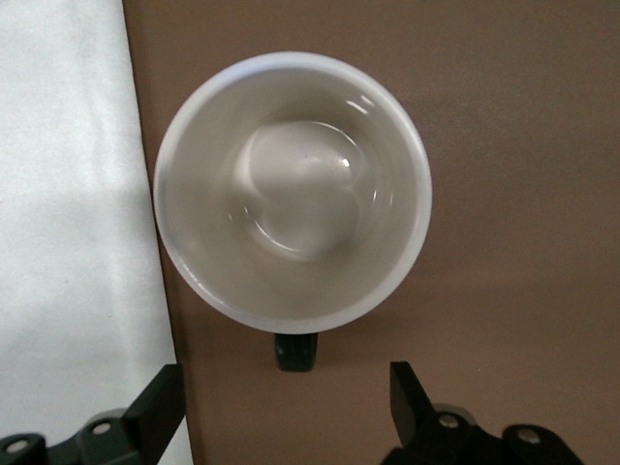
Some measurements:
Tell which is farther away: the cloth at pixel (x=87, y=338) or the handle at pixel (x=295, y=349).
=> the cloth
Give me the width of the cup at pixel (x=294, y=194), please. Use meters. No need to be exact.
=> 0.10 m
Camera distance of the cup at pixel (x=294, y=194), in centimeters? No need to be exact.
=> 21 cm
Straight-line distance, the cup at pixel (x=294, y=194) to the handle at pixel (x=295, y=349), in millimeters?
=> 83 mm
